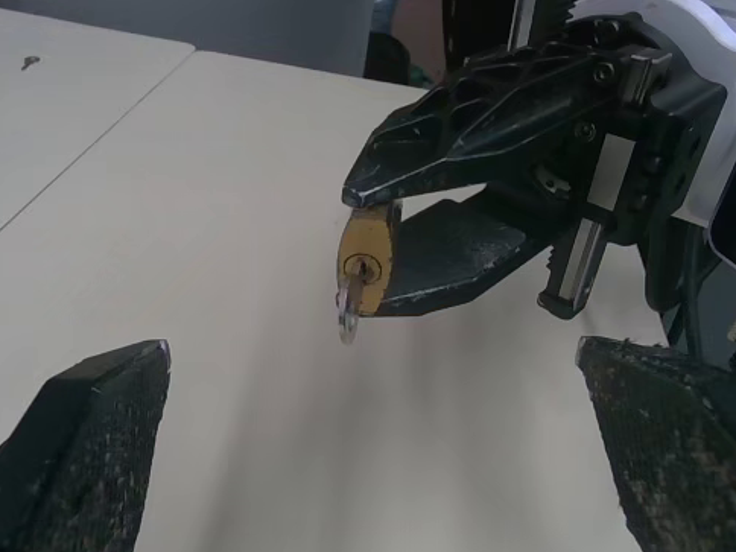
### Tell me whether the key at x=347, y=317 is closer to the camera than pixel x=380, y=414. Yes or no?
Yes.

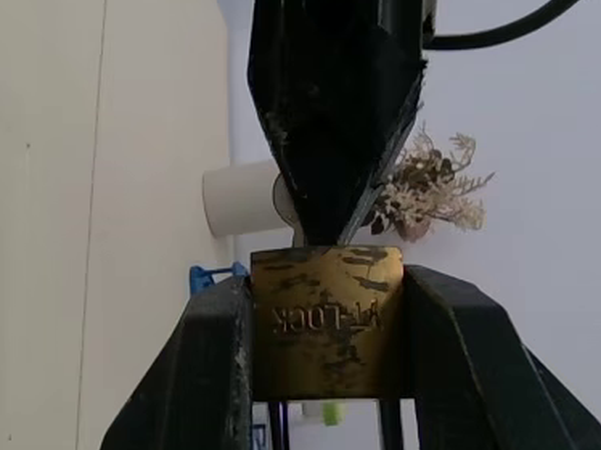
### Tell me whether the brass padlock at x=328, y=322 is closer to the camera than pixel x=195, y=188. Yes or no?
Yes.

